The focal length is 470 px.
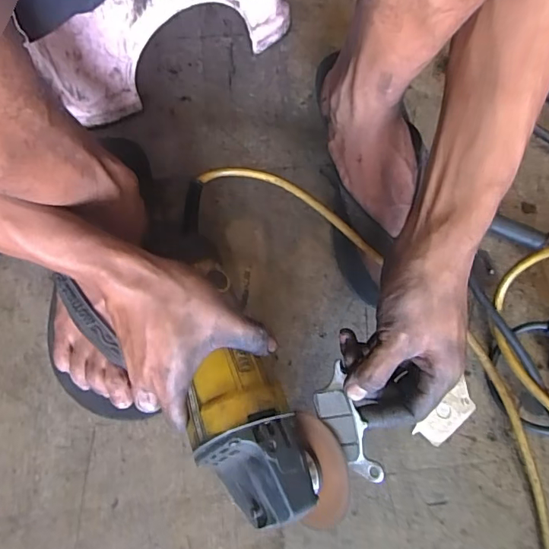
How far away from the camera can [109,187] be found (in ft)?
1.125

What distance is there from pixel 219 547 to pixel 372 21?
0.390m

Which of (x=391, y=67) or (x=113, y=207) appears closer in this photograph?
(x=391, y=67)

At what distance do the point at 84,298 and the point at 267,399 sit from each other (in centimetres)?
17.0

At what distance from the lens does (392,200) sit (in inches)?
16.00

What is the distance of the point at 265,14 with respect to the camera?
1.739 feet

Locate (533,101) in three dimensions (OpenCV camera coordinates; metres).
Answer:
(0.154, -0.103, 0.278)

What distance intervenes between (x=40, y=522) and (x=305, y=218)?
347 millimetres

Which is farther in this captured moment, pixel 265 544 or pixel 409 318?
pixel 265 544

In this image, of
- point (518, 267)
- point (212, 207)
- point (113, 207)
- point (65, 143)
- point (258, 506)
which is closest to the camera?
point (65, 143)

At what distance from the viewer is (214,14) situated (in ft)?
1.880

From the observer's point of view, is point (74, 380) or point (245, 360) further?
point (74, 380)

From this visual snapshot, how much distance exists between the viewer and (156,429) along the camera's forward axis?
1.299 feet

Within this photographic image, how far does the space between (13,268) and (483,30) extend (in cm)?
43.5

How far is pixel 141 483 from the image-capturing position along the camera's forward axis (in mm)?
380

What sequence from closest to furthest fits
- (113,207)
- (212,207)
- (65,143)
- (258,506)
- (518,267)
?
(65,143)
(258,506)
(113,207)
(518,267)
(212,207)

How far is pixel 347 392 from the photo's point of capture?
0.323 meters

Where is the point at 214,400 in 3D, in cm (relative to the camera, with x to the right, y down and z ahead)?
(-4.0, 8.4, 31.0)

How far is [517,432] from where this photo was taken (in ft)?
1.258

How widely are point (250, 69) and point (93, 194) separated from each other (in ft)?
0.985

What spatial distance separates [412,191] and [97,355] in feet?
0.978

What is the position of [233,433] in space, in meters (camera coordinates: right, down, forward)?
(-0.026, 0.101, 0.299)

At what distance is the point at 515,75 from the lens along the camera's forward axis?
0.276m
